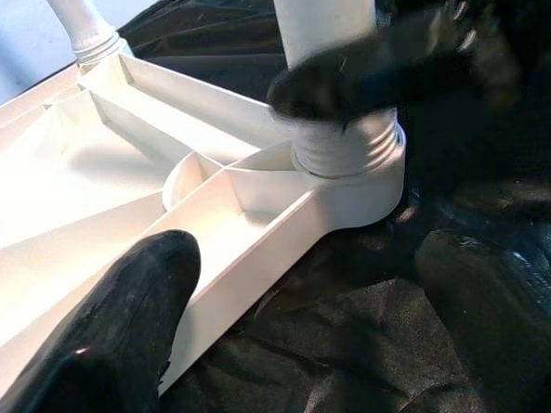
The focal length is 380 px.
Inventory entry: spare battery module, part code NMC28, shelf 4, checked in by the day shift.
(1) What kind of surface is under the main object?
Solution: It is resting on a wrinkled, dark, shiny sheet.
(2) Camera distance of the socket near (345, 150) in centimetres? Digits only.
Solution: 14.4
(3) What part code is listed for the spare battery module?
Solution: The part code listed is NMC28.
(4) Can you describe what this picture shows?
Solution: Dark gripper fingers are close to a white ribbed frame with round white posts standing at its corners, on a wrinkled black sheet.
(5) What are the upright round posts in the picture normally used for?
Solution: Posts like these normally serve as legs or supports that hold something up.
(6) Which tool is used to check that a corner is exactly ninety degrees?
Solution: A try square
